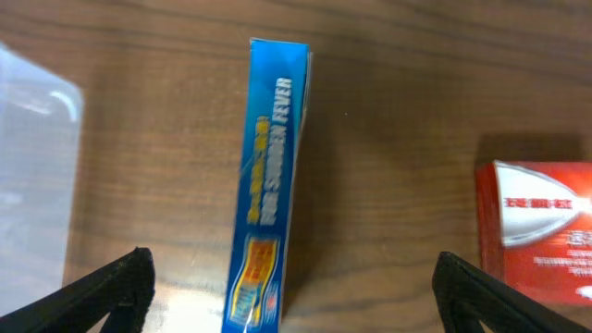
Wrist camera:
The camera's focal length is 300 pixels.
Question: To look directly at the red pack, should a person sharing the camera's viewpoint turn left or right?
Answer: Right

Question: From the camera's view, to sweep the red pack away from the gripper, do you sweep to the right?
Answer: Yes

